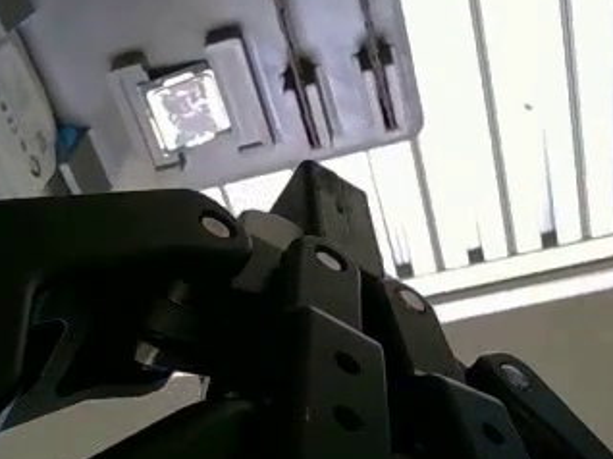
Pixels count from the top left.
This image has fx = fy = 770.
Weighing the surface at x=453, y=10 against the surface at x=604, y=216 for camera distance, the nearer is the surface at x=453, y=10.
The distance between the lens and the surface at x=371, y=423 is 8.2 centimeters.
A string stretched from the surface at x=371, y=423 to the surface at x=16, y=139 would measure 28.0 centimeters.
